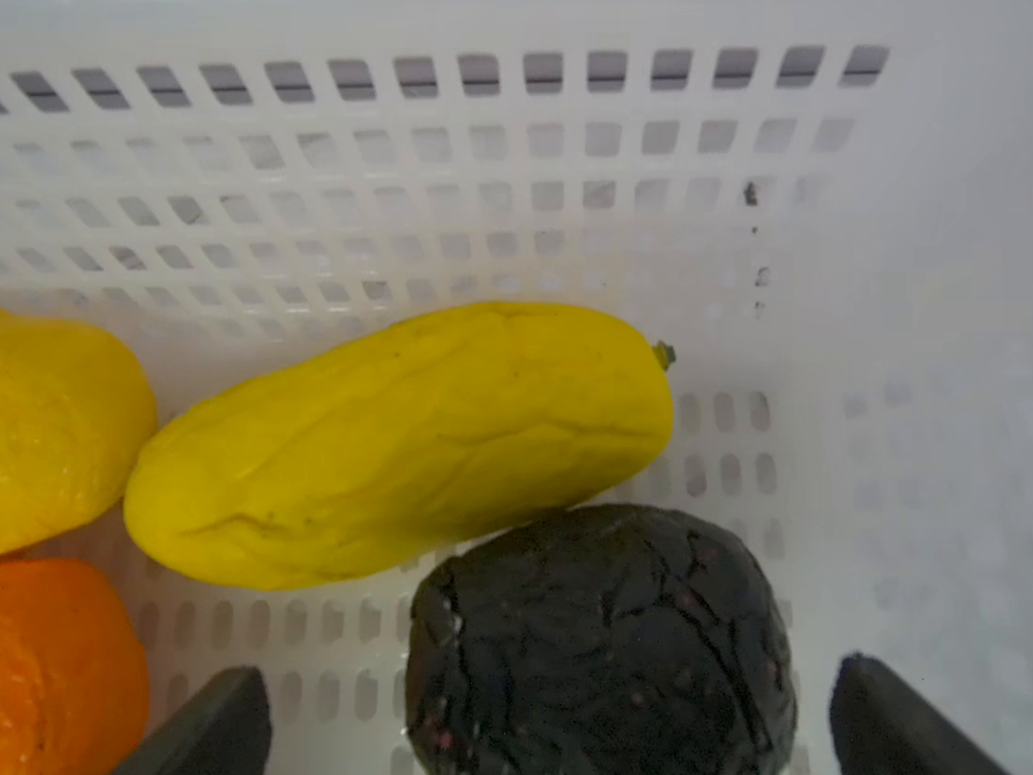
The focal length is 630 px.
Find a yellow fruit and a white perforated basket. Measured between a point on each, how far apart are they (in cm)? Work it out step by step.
Yellow fruit: at (483, 413), depth: about 12.5 cm
White perforated basket: at (956, 160), depth: about 11.2 cm
Offset across the image: about 9.6 cm
Depth offset = 12.5 - 11.2 = 1.3 cm
Straight-line distance = sqrt(offset across the image^2 + depth offset^2) = sqrt(9.6^2 + 1.3^2) = 9.7 cm
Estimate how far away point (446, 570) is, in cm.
12.3
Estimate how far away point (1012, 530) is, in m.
0.114
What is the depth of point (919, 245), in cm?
12.7
